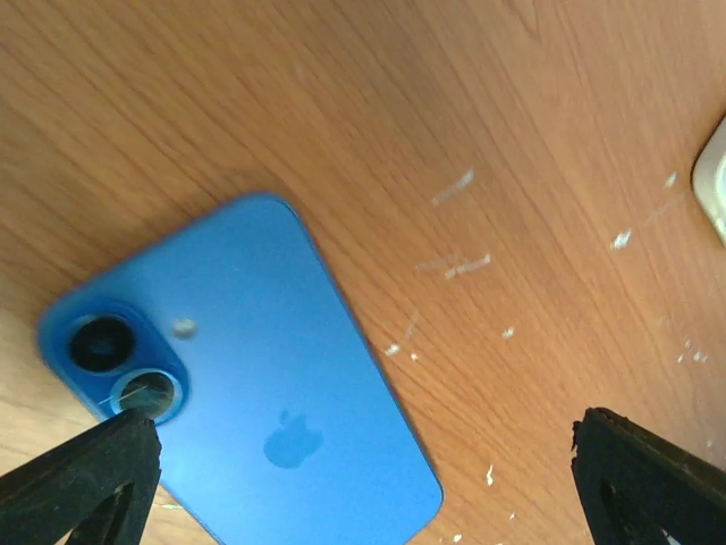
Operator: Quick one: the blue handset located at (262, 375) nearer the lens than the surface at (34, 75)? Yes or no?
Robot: No
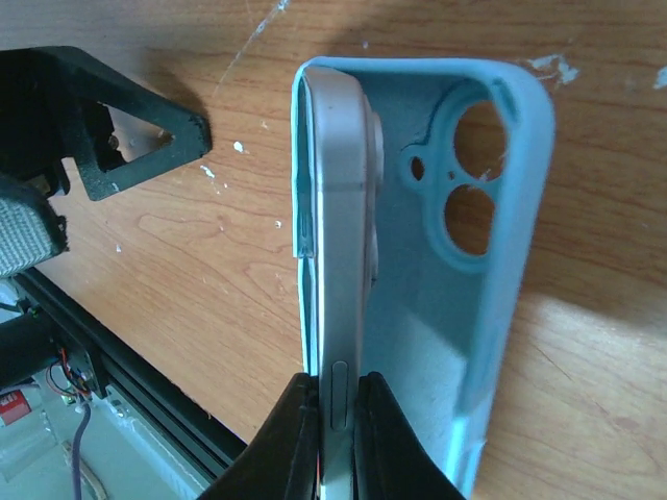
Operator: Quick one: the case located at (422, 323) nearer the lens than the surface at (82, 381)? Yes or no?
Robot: Yes
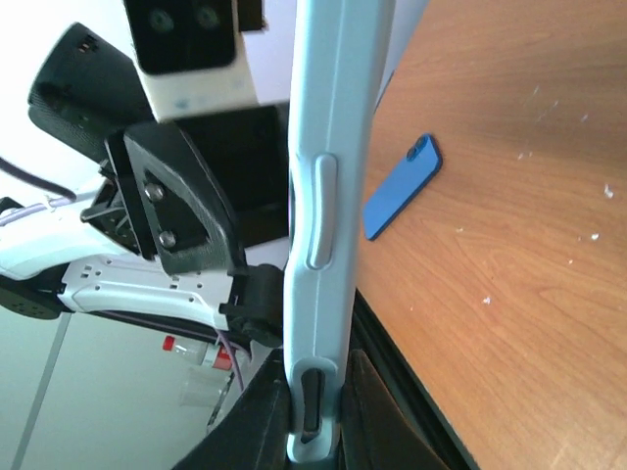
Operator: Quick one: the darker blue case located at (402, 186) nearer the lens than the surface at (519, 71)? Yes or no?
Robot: No
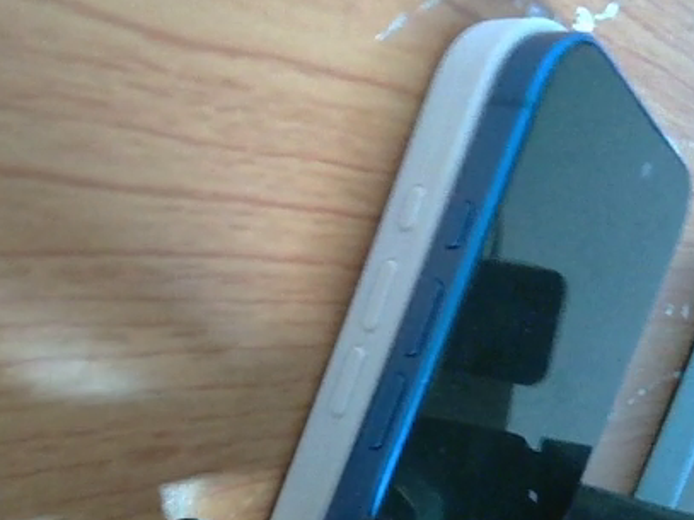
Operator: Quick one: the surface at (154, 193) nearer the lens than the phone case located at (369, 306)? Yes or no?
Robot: Yes
